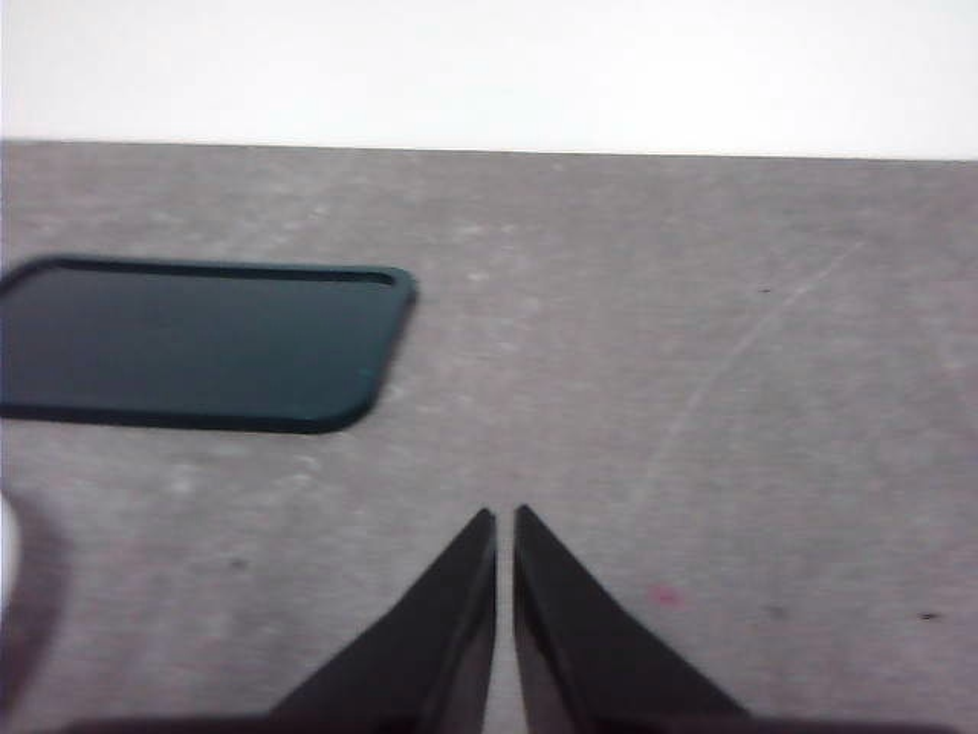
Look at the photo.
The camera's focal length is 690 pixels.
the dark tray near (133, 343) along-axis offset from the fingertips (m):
0.26
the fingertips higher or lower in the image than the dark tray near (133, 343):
lower
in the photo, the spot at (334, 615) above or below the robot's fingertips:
below
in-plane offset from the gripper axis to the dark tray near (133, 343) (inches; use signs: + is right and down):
[-8, 2]
